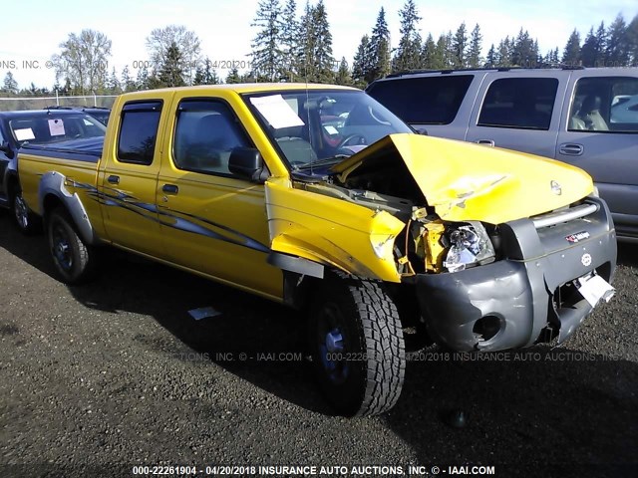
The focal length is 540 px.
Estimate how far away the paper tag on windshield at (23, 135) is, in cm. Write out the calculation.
Edge pixels: (15, 135), (33, 133)
True span ≈ 27.2 cm
Span in pixels = sqrt((33 - 15)^2 + (135 - 133)^2) = 18 px
Depth = focal length * true span / span in pixels = 540 * 27.2 / 18 = 816.0 cm
